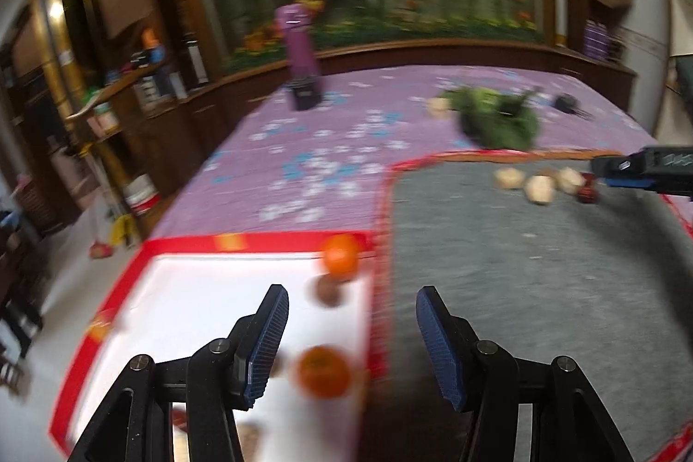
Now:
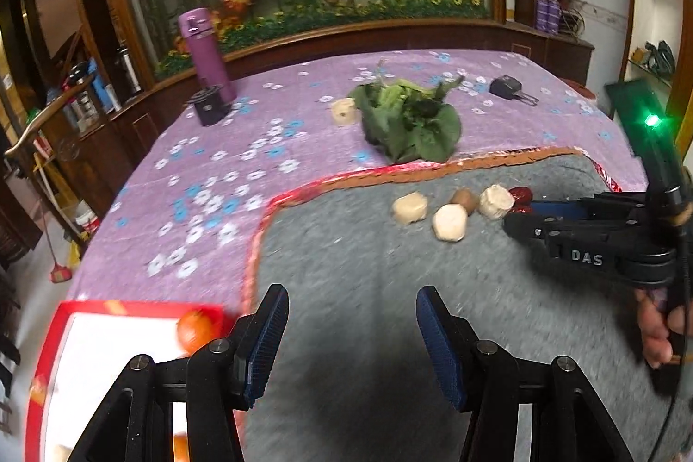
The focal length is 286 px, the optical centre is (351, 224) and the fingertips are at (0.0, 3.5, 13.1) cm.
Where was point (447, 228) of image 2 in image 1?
[539, 192]
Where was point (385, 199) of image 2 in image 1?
[487, 172]
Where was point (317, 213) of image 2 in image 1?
[436, 176]
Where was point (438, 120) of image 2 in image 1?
[524, 120]
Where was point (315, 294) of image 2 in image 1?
[444, 232]
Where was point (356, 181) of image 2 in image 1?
[463, 157]
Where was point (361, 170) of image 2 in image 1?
[466, 150]
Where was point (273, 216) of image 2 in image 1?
[397, 177]
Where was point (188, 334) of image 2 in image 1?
[341, 253]
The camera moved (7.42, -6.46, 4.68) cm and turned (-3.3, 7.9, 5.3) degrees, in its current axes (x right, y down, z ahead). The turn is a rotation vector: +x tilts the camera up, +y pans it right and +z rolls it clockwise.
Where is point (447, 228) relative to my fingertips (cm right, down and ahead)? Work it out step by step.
In image 1: (539, 192)
Lens distortion: too large to triangulate
Depth ~ 21.1 cm
Right of the camera ~ 7.4 cm
Down from the camera ~ 0.3 cm
Offset = (right, down, depth) - fingertips = (7.4, 0.3, 21.1) - (0.0, 3.5, 13.1) = (7.4, -3.2, 8.0) cm
If I closed now, would that point be between the fingertips? no
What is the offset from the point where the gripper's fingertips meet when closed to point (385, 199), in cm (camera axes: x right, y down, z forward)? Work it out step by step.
In image 1: (487, 172)
Lens distortion: too large to triangulate
Depth ~ 25.4 cm
Right of the camera = (x - centre x) * depth / focal length = (385 - 351) * 25.4 / 286 = 3.0 cm
Down from the camera = (y - centre y) * depth / focal length = (199 - 224) * 25.4 / 286 = -2.2 cm
Offset = (right, down, depth) - fingertips = (3.0, -2.2, 25.4) - (0.0, 3.5, 13.1) = (3.0, -5.7, 12.3) cm
If I closed now, would that point be between the fingertips? no
